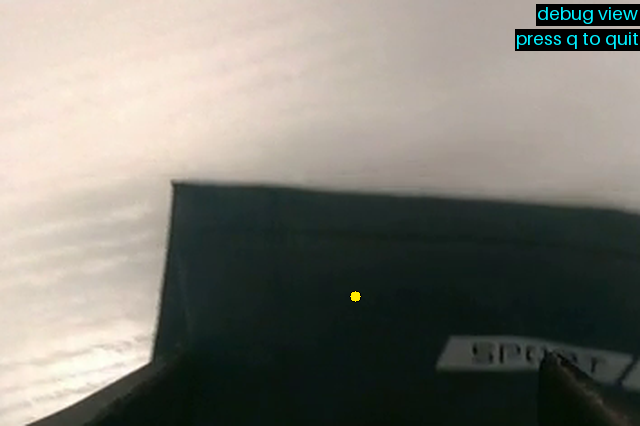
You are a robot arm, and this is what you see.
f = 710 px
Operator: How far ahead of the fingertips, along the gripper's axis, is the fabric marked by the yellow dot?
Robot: 0.008 m.
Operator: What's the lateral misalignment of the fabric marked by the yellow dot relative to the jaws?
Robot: 0.001 m to the left.
